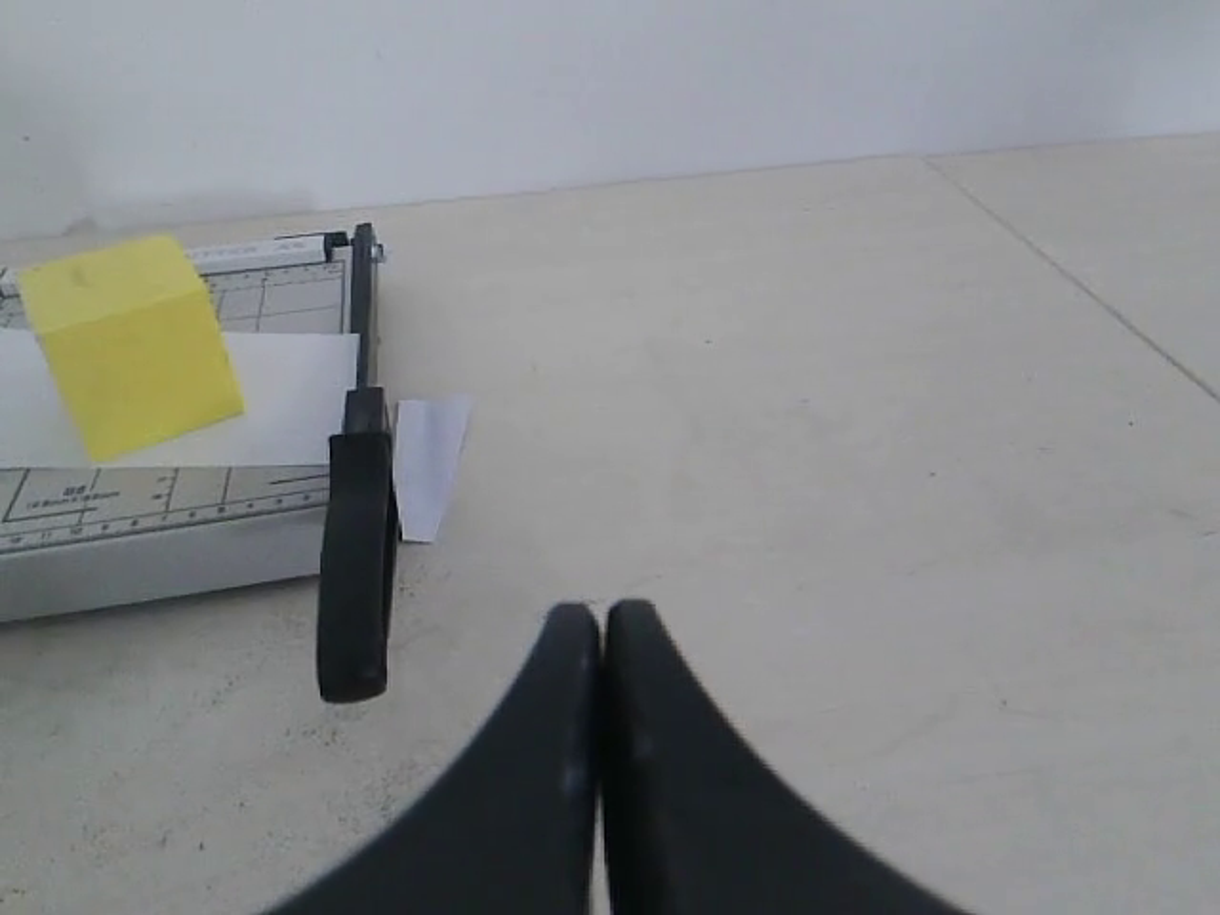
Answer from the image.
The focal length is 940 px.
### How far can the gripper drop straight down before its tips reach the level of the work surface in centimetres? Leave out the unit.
16.8

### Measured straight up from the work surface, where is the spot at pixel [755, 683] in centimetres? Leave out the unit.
0.0

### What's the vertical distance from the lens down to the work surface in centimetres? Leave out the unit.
26.5

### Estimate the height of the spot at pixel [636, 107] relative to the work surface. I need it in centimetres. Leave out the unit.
5.4

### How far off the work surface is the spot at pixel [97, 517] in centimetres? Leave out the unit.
3.6

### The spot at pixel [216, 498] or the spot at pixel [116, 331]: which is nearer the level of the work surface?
spot at pixel [216, 498]

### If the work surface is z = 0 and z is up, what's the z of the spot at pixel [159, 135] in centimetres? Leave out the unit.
6.2

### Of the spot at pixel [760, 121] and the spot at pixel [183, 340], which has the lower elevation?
spot at pixel [760, 121]

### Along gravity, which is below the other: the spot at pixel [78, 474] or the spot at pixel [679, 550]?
spot at pixel [679, 550]

